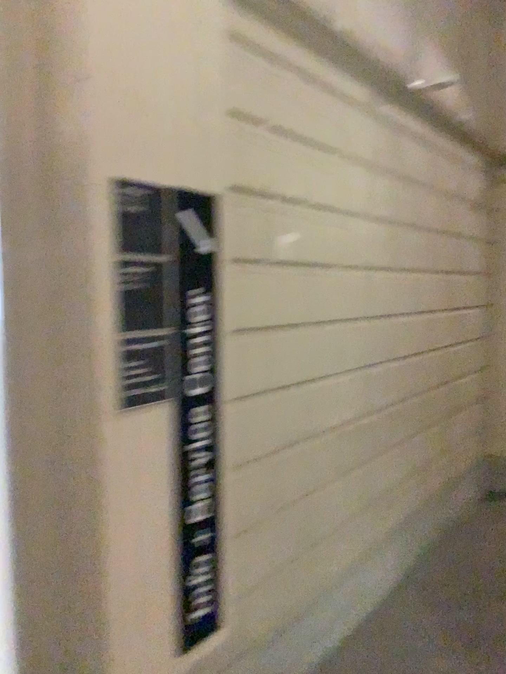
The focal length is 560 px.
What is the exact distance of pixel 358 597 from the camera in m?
3.19

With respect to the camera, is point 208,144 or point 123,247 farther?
point 208,144

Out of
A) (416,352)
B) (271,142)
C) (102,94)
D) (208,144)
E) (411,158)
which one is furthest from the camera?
(416,352)

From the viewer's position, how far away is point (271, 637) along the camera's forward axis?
8.27 ft

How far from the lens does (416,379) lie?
3.71 m

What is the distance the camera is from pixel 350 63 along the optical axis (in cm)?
279

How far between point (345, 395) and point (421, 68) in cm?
200

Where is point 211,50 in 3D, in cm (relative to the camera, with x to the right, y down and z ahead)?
(-14, -92, 180)

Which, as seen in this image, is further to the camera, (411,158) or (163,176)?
(411,158)

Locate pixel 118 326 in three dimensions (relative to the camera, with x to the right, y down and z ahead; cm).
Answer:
(-38, -2, 157)

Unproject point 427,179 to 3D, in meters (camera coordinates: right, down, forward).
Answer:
(1.13, -1.02, 3.66)

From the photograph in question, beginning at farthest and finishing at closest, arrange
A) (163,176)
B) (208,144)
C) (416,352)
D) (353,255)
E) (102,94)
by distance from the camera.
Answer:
(416,352) → (353,255) → (208,144) → (163,176) → (102,94)

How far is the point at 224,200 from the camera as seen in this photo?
1938 mm

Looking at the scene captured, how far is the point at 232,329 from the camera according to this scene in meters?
2.18

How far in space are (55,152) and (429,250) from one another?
2810 mm

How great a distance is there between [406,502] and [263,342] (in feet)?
6.57

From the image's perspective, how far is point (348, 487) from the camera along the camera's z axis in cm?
303

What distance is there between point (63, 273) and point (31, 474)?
57 cm

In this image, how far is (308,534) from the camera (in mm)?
2736

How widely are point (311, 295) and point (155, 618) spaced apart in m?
1.51

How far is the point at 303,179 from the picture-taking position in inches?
100

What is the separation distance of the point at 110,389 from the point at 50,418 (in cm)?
21
